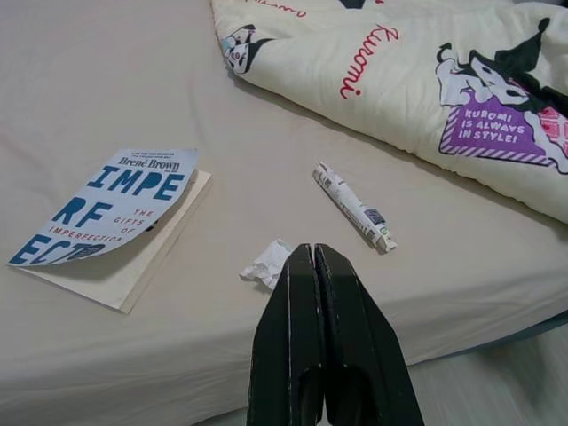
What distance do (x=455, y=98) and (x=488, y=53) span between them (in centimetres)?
14.6

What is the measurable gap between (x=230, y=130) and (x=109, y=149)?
177mm

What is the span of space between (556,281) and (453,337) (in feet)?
0.496

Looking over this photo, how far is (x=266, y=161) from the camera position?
0.521m

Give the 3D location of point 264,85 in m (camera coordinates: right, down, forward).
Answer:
(-0.031, -0.201, 0.591)

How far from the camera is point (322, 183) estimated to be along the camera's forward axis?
1.613ft

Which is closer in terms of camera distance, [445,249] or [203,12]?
[445,249]

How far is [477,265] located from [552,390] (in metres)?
0.655

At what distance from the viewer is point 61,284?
389 mm

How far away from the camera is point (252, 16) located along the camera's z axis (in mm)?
677

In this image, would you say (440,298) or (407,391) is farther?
(440,298)

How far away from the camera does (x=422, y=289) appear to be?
0.423 m

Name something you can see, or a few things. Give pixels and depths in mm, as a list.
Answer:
- tissue (265,262): 412 mm

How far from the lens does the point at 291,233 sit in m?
0.447

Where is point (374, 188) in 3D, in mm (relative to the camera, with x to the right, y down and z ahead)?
(126, -27, 501)

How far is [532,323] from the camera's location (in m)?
0.527

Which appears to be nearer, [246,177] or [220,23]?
[246,177]

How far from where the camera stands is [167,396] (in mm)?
427
